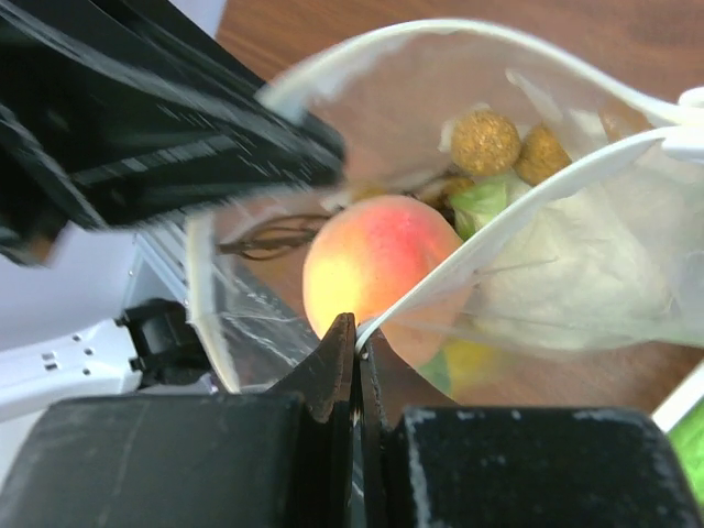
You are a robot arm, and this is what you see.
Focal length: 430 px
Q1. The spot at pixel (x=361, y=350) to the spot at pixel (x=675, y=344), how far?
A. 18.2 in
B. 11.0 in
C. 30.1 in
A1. B

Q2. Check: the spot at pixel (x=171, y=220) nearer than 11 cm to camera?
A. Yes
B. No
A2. B

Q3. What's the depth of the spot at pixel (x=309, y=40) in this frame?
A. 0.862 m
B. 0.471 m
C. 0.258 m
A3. B

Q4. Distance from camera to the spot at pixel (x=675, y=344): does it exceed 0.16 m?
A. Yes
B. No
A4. A

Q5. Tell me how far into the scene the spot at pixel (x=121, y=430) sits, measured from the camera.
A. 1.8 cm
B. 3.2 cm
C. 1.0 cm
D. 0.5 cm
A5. B

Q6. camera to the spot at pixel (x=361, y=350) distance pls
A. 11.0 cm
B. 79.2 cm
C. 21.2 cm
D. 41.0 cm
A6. A

